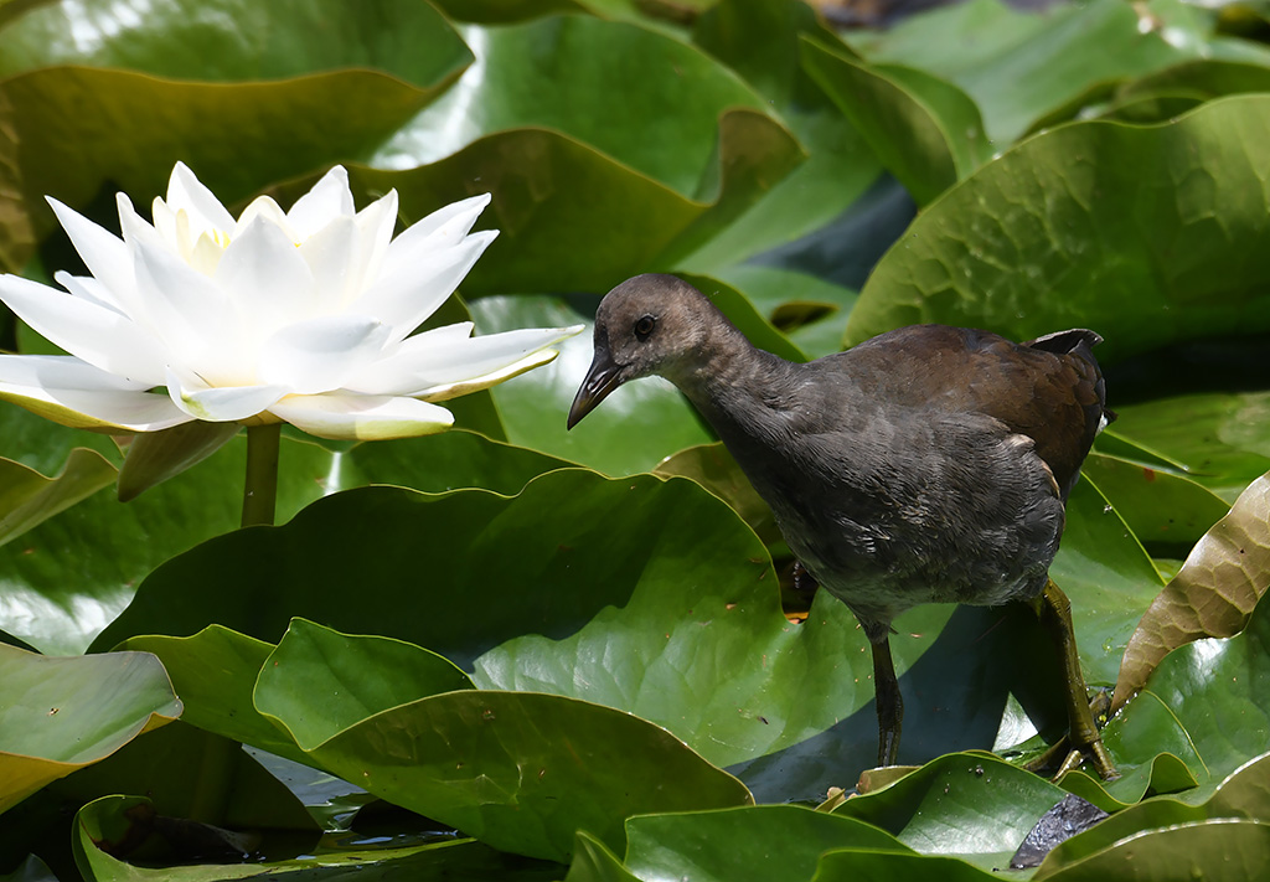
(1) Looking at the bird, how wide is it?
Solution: Around 10.4 centimeters.
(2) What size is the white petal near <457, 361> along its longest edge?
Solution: Around 7.9 centimeters.
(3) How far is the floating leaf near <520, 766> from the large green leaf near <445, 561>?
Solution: Around 10.3 centimeters.
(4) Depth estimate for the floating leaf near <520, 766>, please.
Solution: Around 57.9 centimeters.
